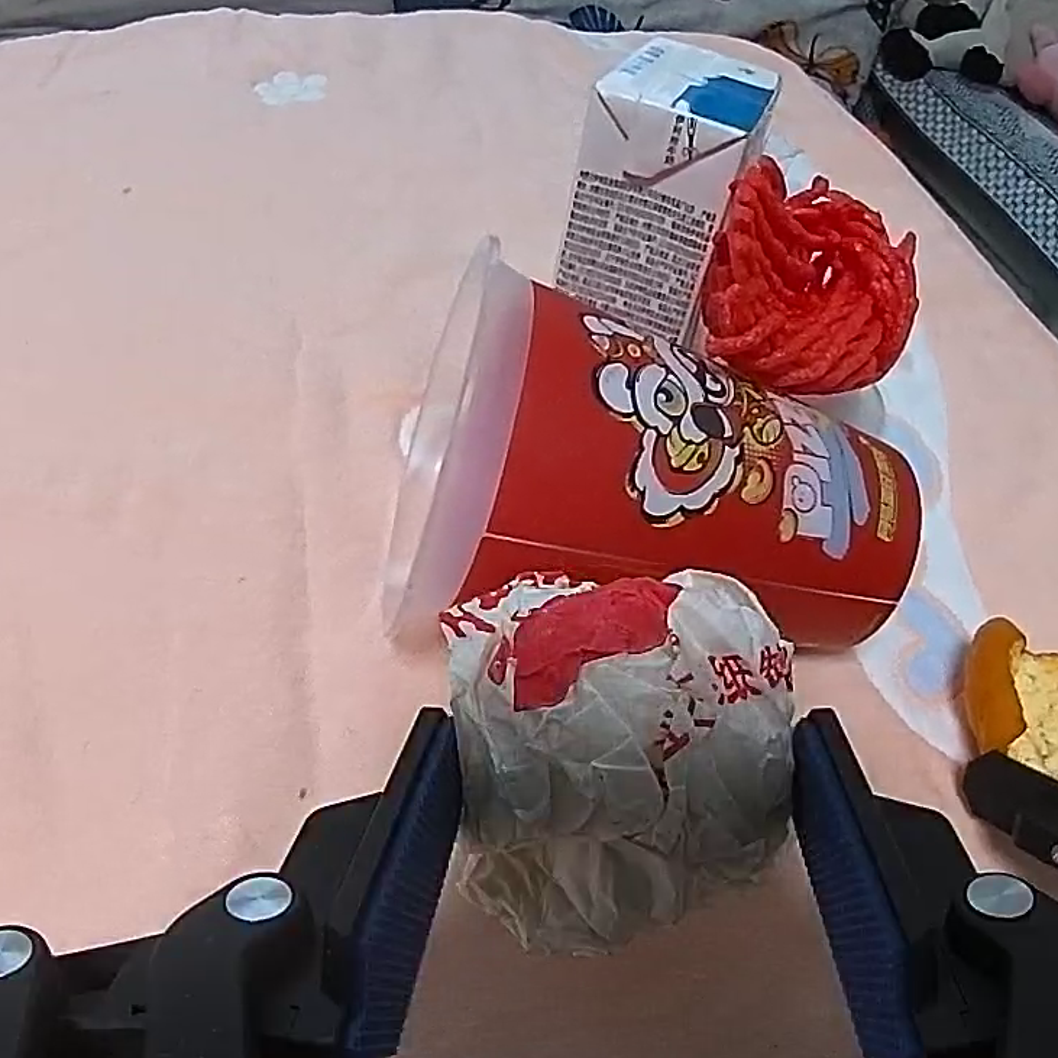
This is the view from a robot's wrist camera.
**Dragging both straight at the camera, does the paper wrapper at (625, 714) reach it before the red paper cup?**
Yes

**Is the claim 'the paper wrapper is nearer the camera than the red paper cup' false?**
No

